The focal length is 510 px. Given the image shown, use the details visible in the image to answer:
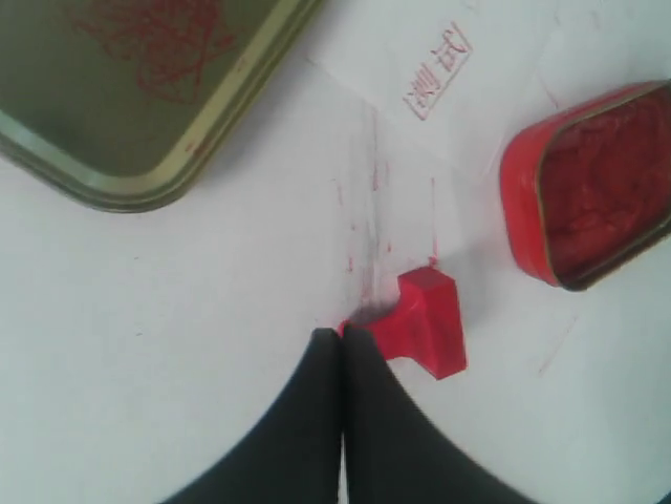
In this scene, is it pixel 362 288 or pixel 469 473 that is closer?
pixel 469 473

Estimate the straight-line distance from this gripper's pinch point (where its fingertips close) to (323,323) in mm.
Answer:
88

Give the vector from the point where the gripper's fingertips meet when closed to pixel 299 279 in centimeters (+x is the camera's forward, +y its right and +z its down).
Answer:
(7.9, -1.5, -1.2)

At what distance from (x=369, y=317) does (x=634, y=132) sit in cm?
18.1

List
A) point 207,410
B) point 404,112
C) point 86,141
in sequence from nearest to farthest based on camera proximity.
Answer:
point 86,141, point 207,410, point 404,112

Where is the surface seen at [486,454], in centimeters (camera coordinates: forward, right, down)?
(26.7, 7.8, 11.5)

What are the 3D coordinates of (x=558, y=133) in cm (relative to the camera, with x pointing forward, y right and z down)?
(22.7, 9.8, -4.1)

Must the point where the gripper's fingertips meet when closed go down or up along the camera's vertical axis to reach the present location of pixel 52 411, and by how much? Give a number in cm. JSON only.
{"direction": "down", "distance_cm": 2.5}

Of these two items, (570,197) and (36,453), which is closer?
(36,453)

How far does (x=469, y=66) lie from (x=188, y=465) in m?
0.20

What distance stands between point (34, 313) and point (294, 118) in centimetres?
10.5

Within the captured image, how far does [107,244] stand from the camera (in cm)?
16.3

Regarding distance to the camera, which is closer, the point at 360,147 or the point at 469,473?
the point at 469,473

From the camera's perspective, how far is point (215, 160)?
17.7 centimetres

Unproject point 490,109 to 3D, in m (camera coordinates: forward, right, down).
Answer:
(0.236, 0.071, -0.054)

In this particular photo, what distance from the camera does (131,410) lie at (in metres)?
0.17

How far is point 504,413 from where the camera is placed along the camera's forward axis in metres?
0.27

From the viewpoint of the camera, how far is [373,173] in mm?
209

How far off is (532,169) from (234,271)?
0.13m

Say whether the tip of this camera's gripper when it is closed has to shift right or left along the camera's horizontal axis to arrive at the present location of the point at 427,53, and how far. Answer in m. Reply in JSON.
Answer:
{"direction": "right", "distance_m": 0.037}

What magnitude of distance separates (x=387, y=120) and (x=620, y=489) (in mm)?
300

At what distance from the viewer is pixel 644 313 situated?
320 mm

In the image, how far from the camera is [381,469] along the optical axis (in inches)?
2.59

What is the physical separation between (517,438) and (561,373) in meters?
0.04

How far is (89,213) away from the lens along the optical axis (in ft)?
0.52

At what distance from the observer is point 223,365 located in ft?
0.62

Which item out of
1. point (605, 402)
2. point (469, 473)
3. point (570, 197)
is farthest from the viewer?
point (605, 402)
